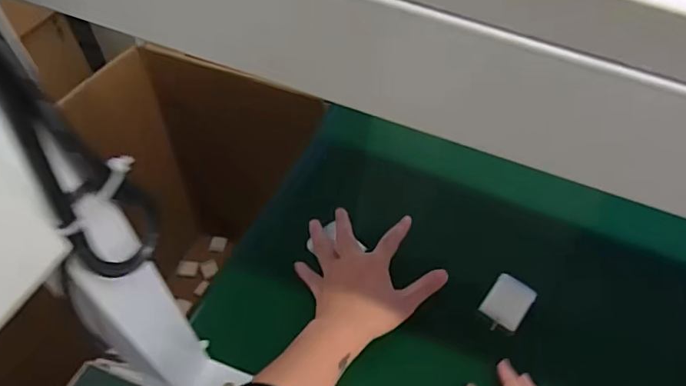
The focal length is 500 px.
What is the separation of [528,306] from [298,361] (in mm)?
255

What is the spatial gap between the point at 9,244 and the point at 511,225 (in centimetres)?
72.7

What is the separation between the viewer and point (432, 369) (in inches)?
18.71

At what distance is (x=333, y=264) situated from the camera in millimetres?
485

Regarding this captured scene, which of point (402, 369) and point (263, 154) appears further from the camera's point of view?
point (263, 154)

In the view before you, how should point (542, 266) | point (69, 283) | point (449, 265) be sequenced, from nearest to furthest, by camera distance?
point (69, 283) < point (542, 266) < point (449, 265)

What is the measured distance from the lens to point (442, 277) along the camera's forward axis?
18.56 inches

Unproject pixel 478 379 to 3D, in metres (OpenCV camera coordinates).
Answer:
(0.129, 0.176, 0.457)

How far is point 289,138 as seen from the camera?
0.904 metres

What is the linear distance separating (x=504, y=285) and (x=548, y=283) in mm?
302

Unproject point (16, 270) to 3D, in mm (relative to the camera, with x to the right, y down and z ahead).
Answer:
(-130, 31, 217)

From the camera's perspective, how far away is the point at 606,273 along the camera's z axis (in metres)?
0.693

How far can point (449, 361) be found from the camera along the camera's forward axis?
1.556ft

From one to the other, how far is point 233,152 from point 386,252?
46.5 centimetres

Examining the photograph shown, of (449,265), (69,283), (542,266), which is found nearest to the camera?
(69,283)

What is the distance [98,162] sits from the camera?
10.14 inches

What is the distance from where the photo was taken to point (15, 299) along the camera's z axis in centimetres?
21.9

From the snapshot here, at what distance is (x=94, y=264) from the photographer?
266 mm

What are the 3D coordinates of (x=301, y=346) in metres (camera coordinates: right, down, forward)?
(-0.030, 0.116, 0.380)

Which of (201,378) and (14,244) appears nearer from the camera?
(14,244)

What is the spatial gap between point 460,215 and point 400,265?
141 millimetres

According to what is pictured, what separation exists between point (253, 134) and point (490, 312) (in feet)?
1.757

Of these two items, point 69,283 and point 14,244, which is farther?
point 69,283
